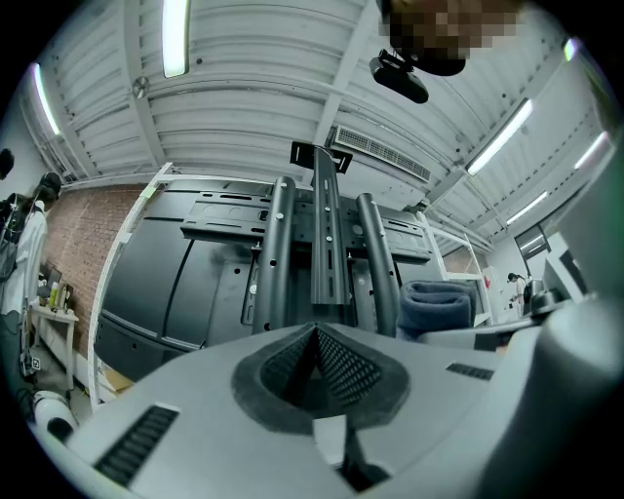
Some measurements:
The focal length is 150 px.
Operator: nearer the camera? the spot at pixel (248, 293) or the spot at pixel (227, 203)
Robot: the spot at pixel (248, 293)
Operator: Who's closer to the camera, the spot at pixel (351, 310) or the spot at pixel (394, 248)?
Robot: the spot at pixel (351, 310)
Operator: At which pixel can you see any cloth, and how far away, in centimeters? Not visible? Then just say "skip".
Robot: (433, 304), 9.8 centimeters
